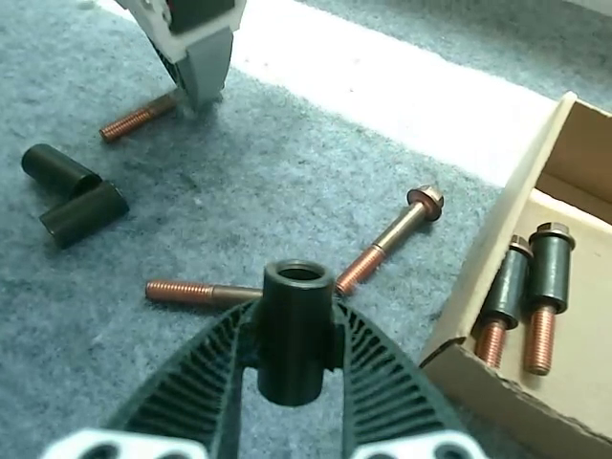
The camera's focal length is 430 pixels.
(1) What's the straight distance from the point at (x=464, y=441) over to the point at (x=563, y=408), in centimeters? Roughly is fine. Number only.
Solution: 14
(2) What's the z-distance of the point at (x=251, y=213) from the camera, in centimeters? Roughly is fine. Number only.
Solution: 22
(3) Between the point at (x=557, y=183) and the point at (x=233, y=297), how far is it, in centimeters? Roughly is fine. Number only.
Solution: 19
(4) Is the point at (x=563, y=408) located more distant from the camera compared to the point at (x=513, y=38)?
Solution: Nope.
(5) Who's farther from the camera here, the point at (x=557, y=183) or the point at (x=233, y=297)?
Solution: point at (x=557, y=183)
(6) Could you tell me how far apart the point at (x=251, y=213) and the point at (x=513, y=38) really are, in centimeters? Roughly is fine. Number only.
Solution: 25
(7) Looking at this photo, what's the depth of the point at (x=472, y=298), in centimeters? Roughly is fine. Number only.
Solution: 15
